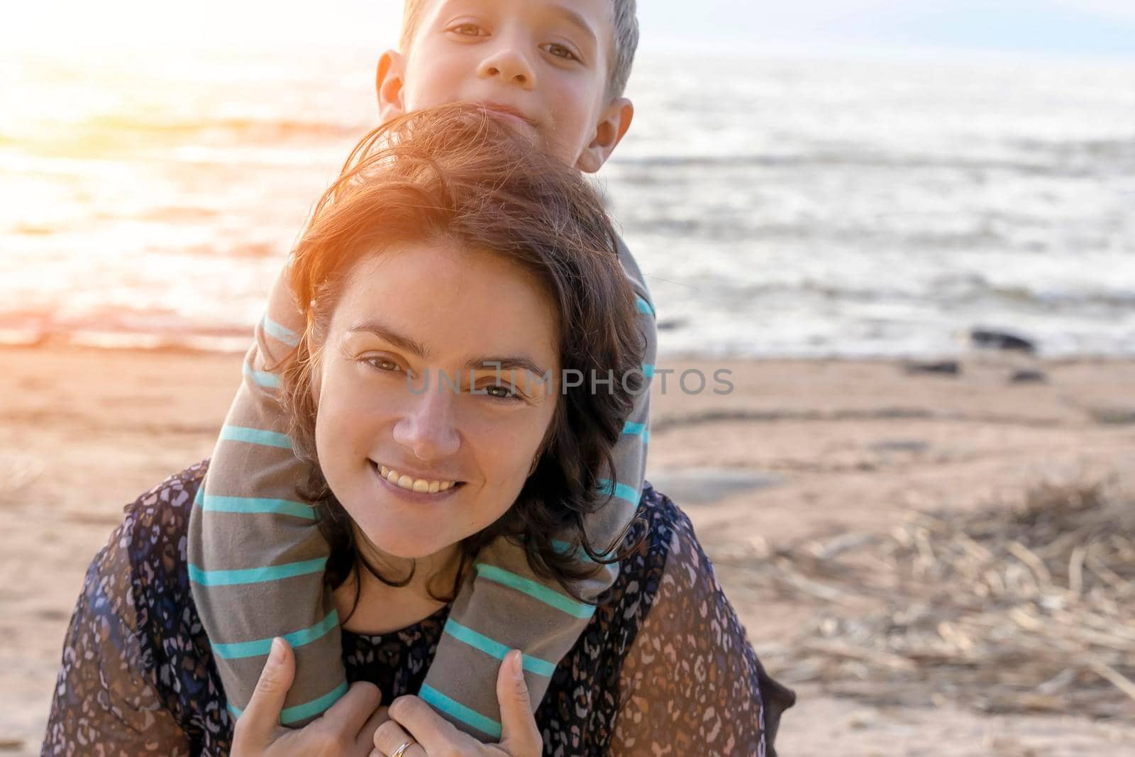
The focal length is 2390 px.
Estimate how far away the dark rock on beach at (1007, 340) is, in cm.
949.6
